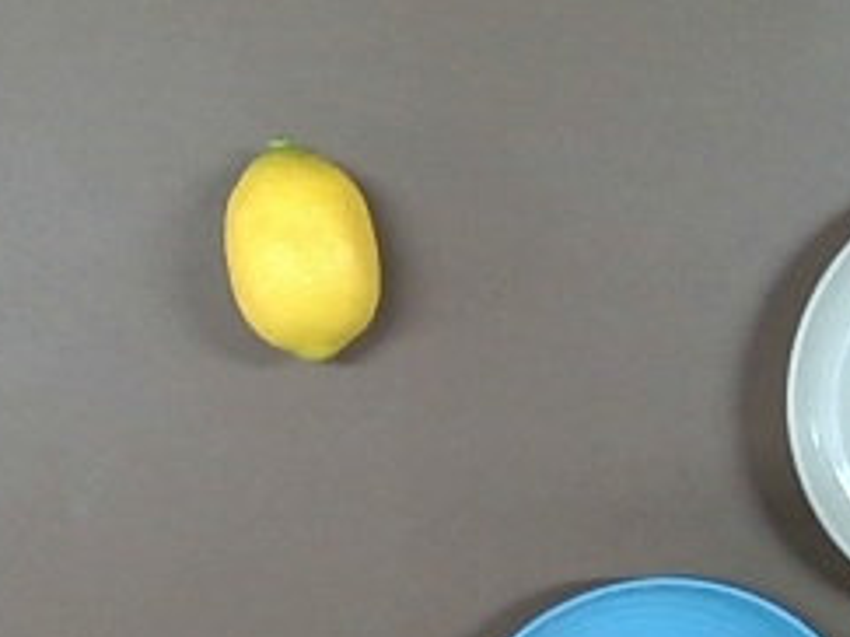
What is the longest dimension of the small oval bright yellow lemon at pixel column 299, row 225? 0.086m.
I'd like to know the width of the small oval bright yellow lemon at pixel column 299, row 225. 0.061m.
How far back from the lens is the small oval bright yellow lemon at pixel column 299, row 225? 0.542m.
